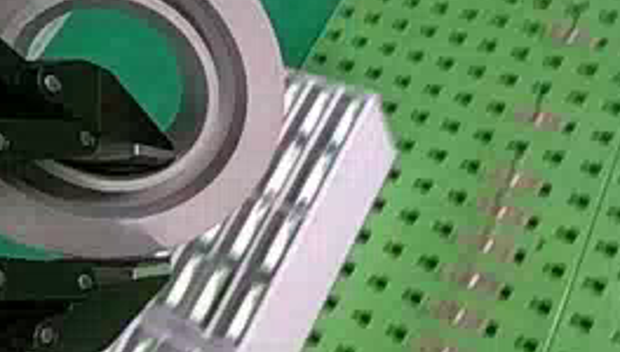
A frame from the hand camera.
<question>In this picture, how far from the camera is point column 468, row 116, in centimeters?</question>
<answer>70.9 cm</answer>
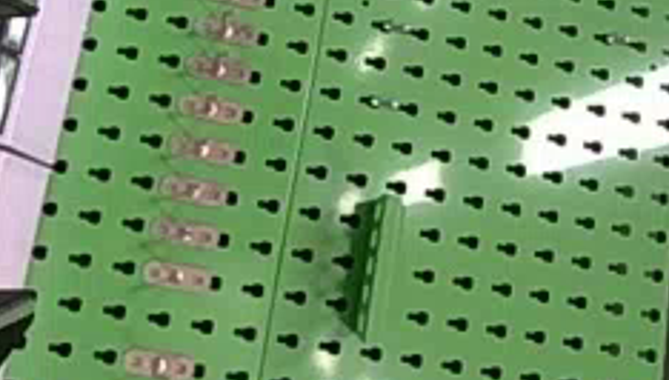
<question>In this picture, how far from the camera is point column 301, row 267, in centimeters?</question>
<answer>72.5 cm</answer>
